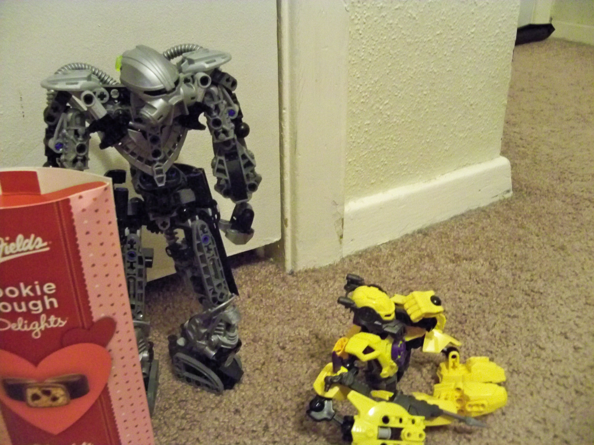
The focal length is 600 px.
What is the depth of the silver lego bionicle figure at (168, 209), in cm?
35.5
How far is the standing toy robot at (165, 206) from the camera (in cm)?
35.5
